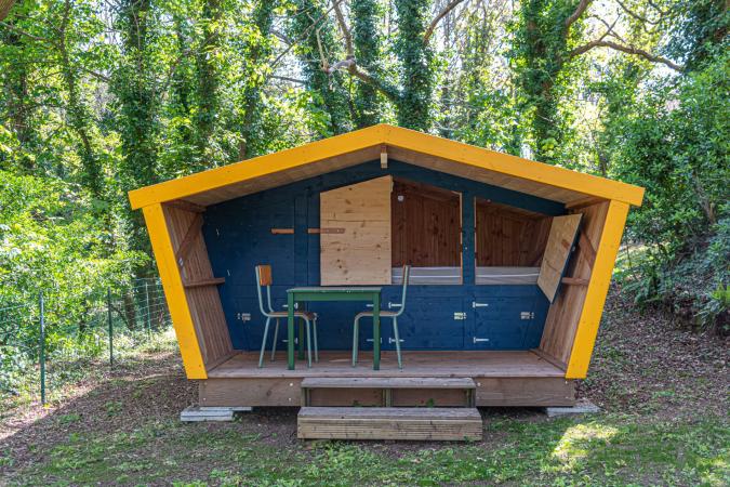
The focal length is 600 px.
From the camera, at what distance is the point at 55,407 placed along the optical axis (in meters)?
5.58

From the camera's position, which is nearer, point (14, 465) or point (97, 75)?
point (14, 465)

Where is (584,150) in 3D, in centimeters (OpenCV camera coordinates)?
(437, -184, 1191)

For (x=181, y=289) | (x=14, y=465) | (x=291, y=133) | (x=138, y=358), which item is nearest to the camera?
(x=14, y=465)

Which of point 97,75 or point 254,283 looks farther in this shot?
point 97,75

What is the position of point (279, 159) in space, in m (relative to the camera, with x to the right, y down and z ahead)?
(-0.69, -0.68, 4.85)

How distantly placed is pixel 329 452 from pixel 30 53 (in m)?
9.25

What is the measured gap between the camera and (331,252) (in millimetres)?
6027

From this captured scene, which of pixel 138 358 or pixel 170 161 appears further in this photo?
pixel 170 161

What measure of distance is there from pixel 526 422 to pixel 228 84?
844cm

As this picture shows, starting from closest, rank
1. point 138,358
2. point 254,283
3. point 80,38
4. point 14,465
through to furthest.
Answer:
point 14,465 → point 254,283 → point 138,358 → point 80,38

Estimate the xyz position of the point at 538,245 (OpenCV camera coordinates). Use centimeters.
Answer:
(185, 2, 641)

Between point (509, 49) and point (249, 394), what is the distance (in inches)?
395

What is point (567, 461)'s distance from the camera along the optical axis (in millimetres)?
3773

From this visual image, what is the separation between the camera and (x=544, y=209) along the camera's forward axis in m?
6.03

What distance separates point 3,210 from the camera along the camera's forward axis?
7.08 metres

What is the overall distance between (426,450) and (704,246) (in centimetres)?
494

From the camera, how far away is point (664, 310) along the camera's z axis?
7.69 m

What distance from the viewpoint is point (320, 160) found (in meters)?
5.00

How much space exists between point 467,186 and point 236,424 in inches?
122

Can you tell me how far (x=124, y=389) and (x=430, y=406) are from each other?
11.1 feet

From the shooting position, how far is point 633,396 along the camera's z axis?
5.24 metres

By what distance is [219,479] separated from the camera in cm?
367
